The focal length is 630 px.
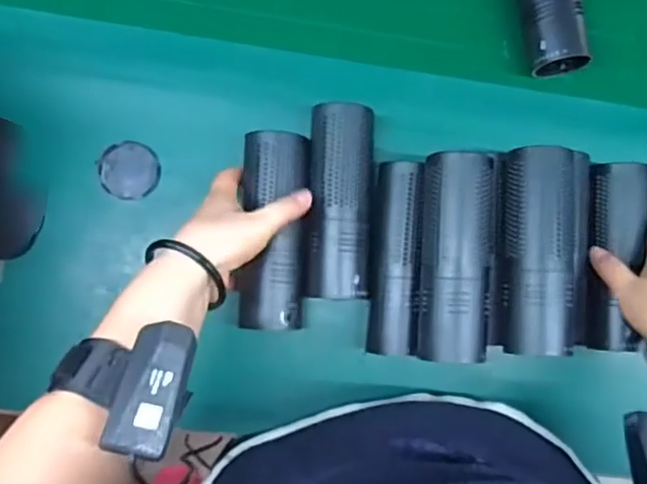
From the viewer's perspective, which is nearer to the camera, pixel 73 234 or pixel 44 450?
pixel 44 450

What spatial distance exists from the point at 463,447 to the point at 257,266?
0.22m

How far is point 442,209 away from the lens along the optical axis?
48.4cm

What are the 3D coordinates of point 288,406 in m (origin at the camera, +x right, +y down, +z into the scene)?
(-0.032, 0.161, 0.619)

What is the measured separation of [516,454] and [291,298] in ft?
0.71

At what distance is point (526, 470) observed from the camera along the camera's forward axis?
38.1 cm

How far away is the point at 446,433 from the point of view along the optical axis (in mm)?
412

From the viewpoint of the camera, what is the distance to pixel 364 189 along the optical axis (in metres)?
0.53

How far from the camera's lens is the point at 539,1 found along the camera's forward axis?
542 mm

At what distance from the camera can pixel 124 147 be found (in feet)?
1.89

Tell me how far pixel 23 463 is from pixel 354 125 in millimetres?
335

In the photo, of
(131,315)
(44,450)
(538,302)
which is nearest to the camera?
(44,450)

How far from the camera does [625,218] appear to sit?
0.52 meters

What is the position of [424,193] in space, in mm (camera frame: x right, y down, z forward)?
(84, -39, 507)

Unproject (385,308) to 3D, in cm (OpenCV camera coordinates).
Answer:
(5.3, 5.6, 52.4)

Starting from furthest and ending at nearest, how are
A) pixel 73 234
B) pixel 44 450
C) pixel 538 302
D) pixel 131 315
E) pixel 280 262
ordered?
1. pixel 73 234
2. pixel 280 262
3. pixel 538 302
4. pixel 131 315
5. pixel 44 450

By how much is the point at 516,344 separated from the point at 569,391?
144 mm

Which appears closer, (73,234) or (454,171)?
(454,171)

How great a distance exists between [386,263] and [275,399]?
0.630 feet

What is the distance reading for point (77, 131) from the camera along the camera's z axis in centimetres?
58.6

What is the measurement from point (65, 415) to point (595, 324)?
0.41 metres

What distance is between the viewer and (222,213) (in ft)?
1.53

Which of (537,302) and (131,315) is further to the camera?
(537,302)
